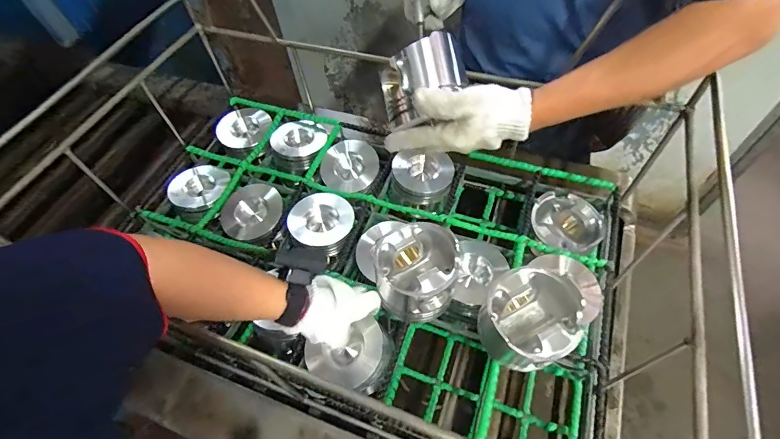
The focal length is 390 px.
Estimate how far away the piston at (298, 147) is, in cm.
80.2
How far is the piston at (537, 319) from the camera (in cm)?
50.0
